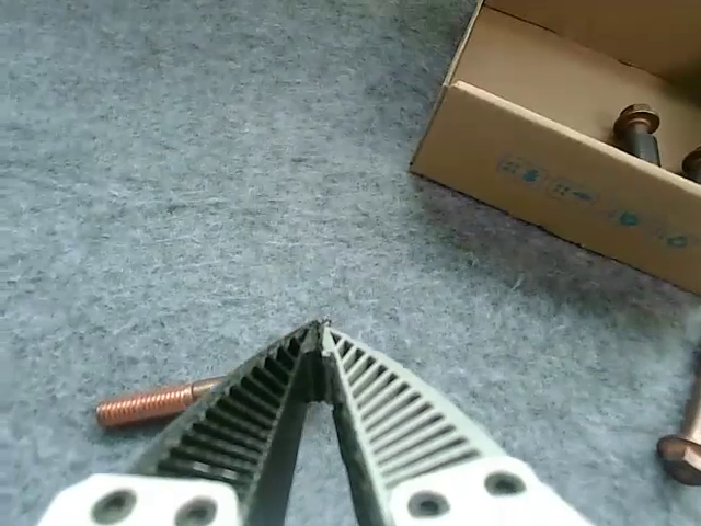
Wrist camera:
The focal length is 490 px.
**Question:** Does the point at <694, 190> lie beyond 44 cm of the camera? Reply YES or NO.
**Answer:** NO

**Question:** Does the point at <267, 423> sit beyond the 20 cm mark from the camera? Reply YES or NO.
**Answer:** NO

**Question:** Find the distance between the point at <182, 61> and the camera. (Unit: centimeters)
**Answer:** 24.6 cm from the camera.

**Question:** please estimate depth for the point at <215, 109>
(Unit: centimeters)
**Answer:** Somewhere near 23.5 cm.

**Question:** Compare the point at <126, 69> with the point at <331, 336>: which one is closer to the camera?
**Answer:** It looks like the point at <331, 336> is nearer.

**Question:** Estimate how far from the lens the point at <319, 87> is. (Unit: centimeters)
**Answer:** 25.3 cm.

